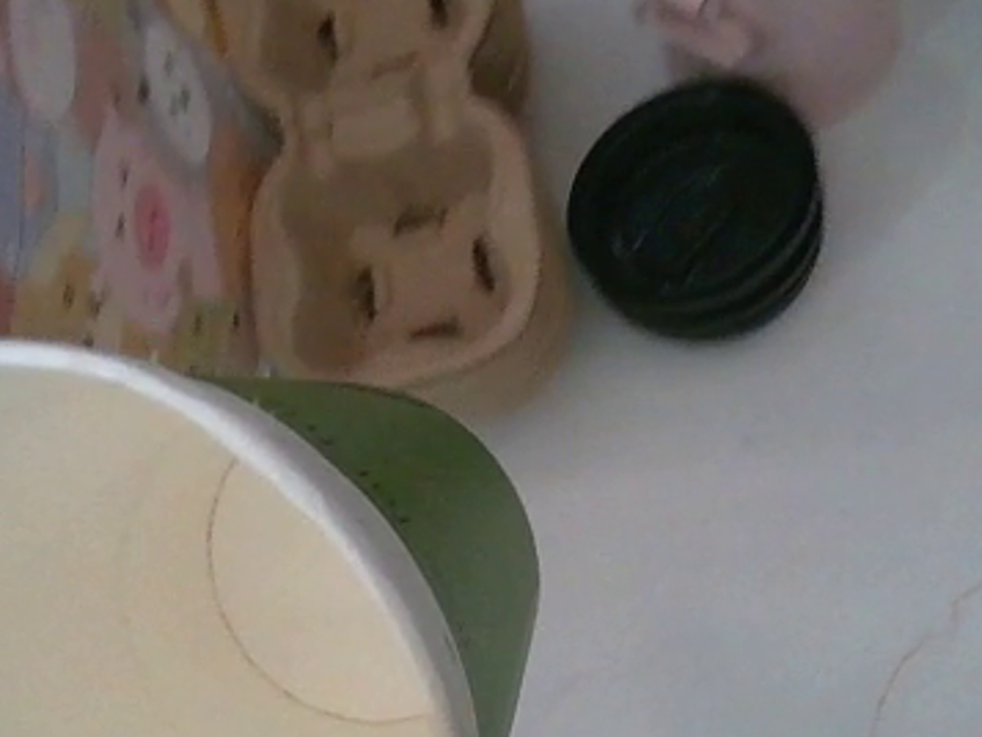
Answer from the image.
Which is it for the paper cup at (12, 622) to reach the black lid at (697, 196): farther from the camera, or closer to it? Farther
Is the black lid too wide for a 0.04 m grip? Yes or no? Yes
In the frame, is the paper cup to the right or to the left of the black lid? Left
Should the paper cup go down or up in the frame in order to reach the black lid? Up
